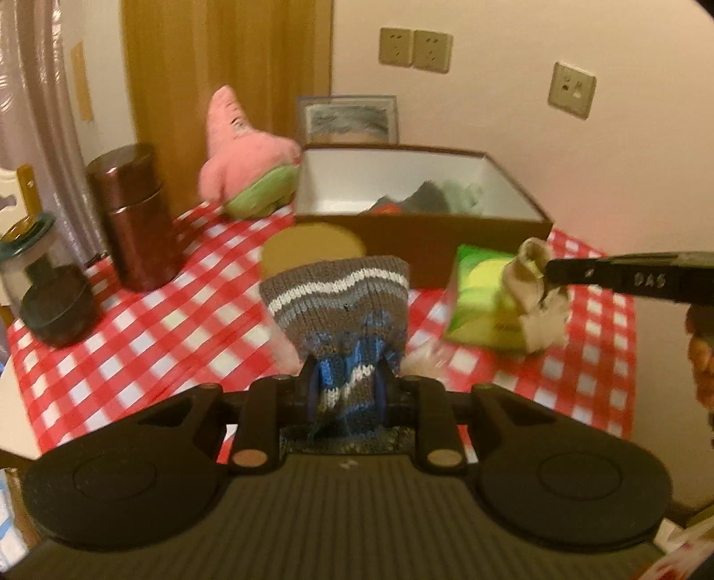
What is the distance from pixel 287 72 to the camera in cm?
62.2

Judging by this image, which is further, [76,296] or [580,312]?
[580,312]

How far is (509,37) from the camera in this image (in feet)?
1.461

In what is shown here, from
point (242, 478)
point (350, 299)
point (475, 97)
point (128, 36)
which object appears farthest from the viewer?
point (475, 97)

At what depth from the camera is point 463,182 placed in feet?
1.925

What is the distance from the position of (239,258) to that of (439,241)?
11.46 inches

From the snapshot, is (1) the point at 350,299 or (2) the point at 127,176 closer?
(1) the point at 350,299

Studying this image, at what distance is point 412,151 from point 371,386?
0.528m

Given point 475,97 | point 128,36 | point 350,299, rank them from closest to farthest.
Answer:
point 350,299
point 128,36
point 475,97

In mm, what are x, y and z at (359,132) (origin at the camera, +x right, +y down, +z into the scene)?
(24, -321, 661)

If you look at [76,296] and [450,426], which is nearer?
[450,426]

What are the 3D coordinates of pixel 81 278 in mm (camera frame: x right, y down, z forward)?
(-362, -6, 347)

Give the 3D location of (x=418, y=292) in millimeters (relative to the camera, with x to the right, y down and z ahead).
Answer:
(97, 13, 448)

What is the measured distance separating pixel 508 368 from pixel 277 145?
493 mm

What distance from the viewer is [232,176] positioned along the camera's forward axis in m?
0.497

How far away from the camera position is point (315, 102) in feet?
2.007

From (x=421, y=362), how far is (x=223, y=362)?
218 millimetres

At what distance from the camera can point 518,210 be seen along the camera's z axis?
1.528ft

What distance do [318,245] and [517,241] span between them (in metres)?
0.266

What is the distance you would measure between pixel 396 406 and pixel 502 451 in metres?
0.040

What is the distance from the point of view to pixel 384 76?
657mm

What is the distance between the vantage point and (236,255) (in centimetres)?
48.9

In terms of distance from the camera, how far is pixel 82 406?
10.79 inches
